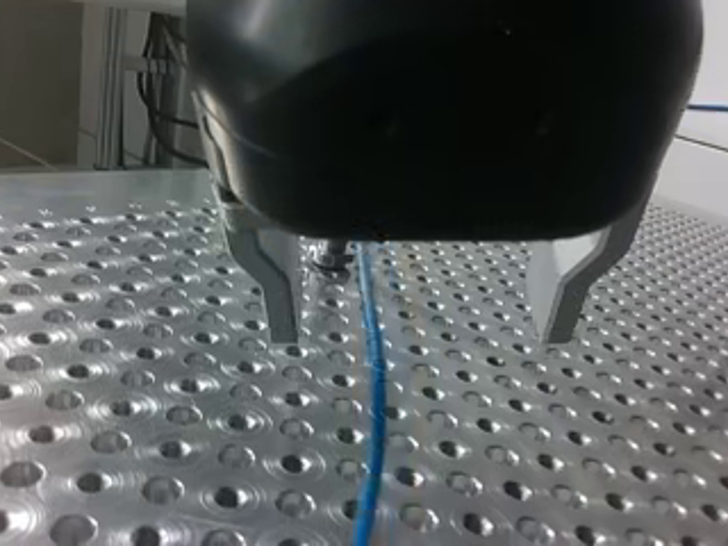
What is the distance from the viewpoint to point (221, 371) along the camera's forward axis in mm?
197

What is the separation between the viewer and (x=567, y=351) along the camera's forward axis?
0.866 feet

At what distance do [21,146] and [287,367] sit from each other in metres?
2.581

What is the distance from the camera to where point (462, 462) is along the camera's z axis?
0.180 meters

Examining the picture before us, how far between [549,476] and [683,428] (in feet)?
0.235

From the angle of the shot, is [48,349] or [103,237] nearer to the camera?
[48,349]

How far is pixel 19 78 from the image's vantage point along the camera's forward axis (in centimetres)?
236.6

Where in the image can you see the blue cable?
(374, 387)

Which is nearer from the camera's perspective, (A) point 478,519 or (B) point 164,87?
(A) point 478,519

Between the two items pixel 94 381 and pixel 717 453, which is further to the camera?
pixel 717 453

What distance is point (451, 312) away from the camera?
0.275 m

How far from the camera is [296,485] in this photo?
15.8cm

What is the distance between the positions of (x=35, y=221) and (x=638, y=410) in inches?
9.14

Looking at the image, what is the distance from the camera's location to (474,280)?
1.039 ft

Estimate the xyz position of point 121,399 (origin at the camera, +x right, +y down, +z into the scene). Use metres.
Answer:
(-0.061, 0.032, 0.175)

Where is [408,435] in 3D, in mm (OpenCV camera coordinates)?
(12, 44, 187)

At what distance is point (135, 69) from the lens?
6.279 feet

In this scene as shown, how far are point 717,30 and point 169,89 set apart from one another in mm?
1420
